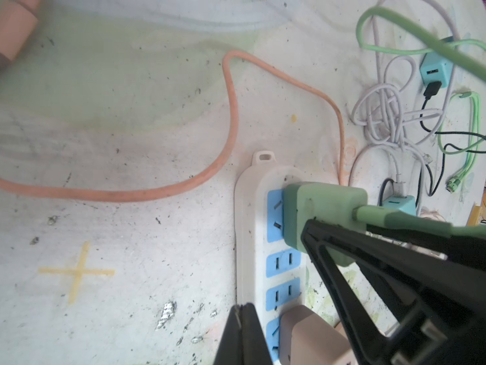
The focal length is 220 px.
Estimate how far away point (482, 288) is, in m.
0.072
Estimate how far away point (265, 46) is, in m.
0.166
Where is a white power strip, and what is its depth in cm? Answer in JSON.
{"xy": [270, 265], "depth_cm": 15.5}
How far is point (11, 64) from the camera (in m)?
0.098
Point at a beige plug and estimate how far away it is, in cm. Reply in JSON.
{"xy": [316, 356], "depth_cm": 14.1}
